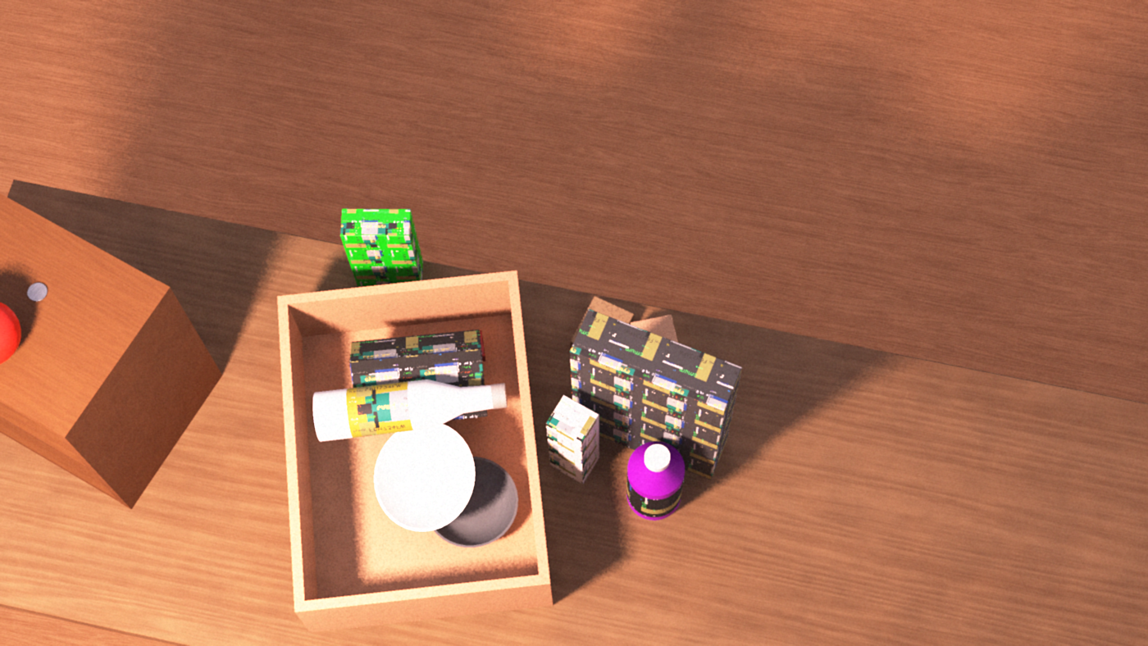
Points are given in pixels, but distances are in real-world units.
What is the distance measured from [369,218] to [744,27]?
53.23 inches

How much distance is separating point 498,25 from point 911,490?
58.02 inches

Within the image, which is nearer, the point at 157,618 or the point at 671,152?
the point at 157,618

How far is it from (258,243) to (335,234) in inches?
33.20

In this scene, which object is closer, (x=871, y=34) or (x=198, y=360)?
(x=198, y=360)

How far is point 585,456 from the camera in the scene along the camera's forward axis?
221.7cm

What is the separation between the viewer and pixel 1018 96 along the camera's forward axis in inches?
131.85

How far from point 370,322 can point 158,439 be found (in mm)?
305

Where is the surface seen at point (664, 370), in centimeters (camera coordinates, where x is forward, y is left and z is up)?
(206.0, -10.2, -5.4)

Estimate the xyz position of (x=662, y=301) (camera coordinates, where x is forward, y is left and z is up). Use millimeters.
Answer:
(3216, -157, 38)

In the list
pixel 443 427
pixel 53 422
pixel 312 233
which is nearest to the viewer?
pixel 53 422

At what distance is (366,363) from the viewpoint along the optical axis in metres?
2.229

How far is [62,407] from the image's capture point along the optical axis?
6.663 ft

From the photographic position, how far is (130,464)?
2.229 meters

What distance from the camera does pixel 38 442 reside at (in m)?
2.320

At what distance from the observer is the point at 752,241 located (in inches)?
128.12

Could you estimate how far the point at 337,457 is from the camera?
7.613 feet
